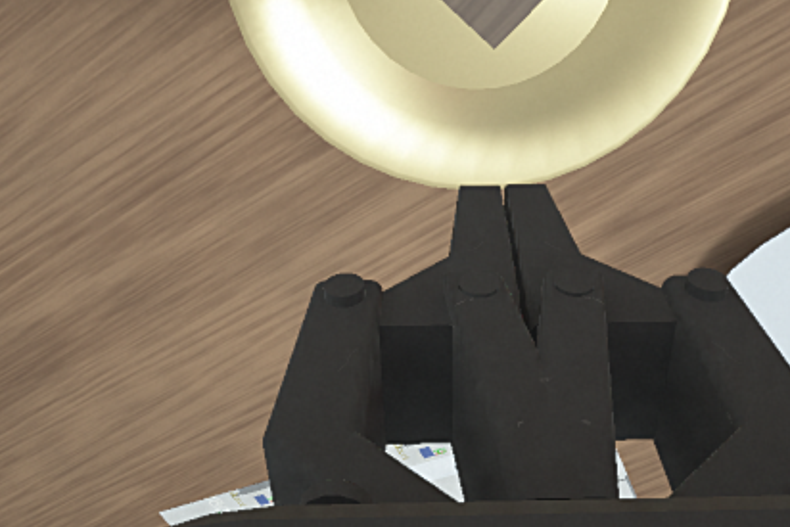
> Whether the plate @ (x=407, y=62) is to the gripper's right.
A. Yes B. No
B.
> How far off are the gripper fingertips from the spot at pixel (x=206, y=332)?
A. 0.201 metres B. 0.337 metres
B.
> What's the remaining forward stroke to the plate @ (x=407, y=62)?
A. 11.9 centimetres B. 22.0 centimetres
B.
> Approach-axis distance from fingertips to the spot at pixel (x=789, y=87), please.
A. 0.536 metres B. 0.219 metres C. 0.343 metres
B.
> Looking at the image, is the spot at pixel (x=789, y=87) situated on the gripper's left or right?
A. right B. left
A.
